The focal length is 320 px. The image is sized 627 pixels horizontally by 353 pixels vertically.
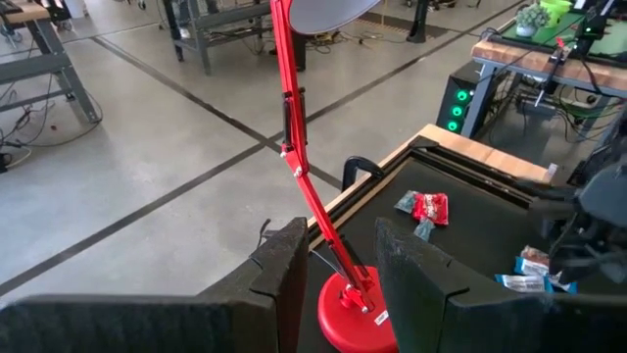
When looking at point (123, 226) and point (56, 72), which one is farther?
point (56, 72)

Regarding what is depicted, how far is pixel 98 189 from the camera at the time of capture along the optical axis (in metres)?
2.026

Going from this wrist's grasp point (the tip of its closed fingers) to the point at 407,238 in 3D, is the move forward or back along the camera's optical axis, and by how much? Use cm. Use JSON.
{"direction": "back", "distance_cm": 2.3}

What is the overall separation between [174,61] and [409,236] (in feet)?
13.867

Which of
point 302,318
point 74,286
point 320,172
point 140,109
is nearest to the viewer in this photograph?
point 302,318

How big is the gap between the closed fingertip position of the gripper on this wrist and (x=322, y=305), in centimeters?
42.3

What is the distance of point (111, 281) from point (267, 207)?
2.840ft

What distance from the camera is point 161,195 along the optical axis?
198.4 cm

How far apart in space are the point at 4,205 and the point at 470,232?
2.558 metres

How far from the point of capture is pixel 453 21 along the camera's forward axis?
4.993m

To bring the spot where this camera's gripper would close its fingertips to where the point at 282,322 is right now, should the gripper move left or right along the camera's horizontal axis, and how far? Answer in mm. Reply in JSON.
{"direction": "left", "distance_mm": 17}

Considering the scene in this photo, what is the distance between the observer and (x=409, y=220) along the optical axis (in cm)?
66.0

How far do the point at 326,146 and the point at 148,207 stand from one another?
126.4cm

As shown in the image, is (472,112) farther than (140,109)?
No

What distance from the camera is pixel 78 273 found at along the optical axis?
1.555m

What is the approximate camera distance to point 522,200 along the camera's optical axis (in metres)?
0.682

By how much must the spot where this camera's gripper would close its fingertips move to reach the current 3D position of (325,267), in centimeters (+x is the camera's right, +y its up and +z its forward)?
(0.8, -14.1, 46.5)

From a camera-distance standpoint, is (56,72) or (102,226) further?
(56,72)

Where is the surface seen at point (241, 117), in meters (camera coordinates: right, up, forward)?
(-0.636, 0.531, 2.727)

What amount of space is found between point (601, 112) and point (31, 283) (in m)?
3.664

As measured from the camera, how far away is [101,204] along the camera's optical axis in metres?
1.923

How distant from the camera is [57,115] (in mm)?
2755

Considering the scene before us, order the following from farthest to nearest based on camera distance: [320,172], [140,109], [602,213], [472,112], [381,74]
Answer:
[381,74] > [140,109] > [320,172] > [472,112] > [602,213]

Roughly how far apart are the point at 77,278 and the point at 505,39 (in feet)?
7.897

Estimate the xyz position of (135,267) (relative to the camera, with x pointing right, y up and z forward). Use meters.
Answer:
(-0.902, -0.443, 1.579)

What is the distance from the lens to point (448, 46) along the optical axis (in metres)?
4.108

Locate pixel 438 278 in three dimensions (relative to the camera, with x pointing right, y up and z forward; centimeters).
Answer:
(2.5, -2.0, 6.5)
